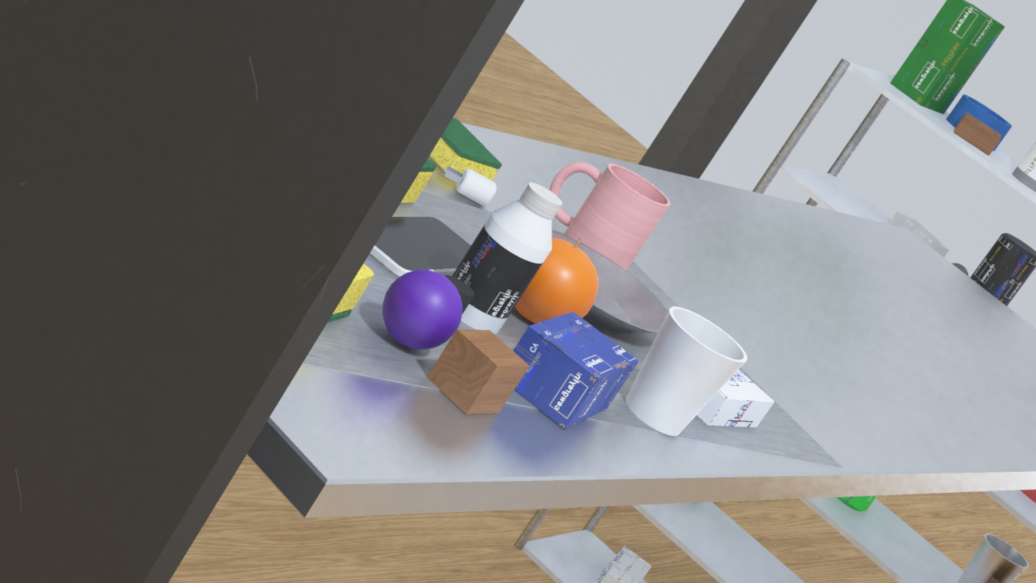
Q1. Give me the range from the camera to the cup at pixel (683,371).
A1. Approx. 1.50 metres

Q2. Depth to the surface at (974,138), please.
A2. Approx. 3.05 metres

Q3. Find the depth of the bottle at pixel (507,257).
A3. Approx. 1.47 metres

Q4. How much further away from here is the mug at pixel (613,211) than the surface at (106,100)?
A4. Approx. 0.69 metres

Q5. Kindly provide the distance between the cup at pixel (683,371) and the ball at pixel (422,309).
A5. Approx. 0.25 metres

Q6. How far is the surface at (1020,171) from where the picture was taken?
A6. Approx. 2.99 metres

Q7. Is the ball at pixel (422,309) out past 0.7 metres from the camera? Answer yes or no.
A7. Yes

